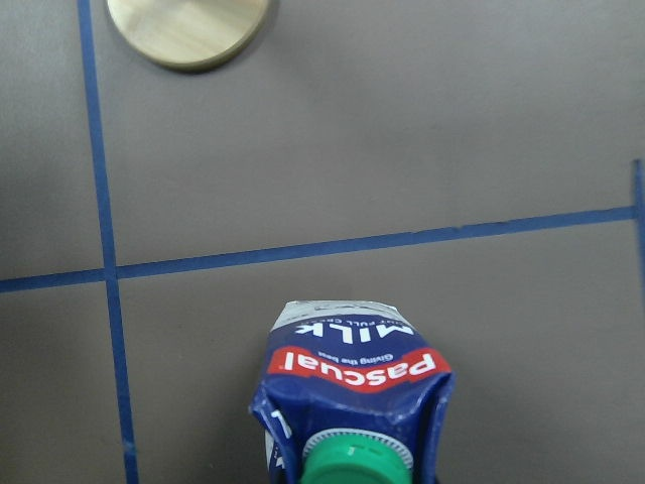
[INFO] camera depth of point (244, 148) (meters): 0.36
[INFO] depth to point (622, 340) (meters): 0.34
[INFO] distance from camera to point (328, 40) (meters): 0.36
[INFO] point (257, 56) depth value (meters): 0.36
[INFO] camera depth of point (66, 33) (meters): 0.37
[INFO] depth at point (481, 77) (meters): 0.35
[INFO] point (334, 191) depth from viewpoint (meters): 0.36
